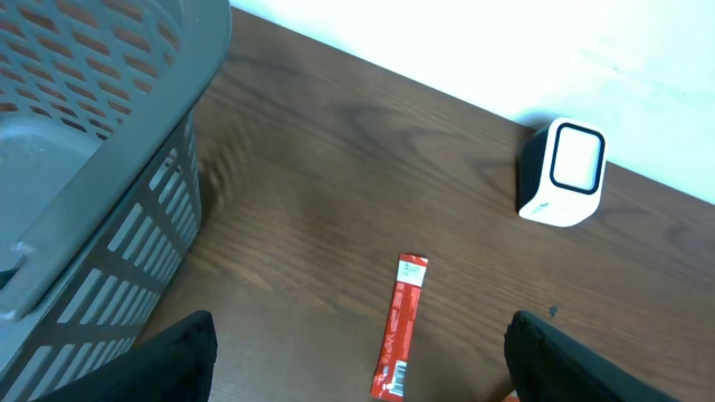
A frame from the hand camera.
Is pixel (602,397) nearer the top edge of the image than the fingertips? no
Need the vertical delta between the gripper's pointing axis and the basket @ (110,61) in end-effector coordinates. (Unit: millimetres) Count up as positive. +50
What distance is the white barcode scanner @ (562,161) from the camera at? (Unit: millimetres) 454
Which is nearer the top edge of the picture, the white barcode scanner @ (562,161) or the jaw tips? the white barcode scanner @ (562,161)
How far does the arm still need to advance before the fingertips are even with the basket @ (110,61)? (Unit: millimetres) 194
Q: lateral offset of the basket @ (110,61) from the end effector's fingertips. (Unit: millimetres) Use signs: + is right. -173
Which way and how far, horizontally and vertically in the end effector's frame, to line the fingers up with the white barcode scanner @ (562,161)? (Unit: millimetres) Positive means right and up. (+253, -83)
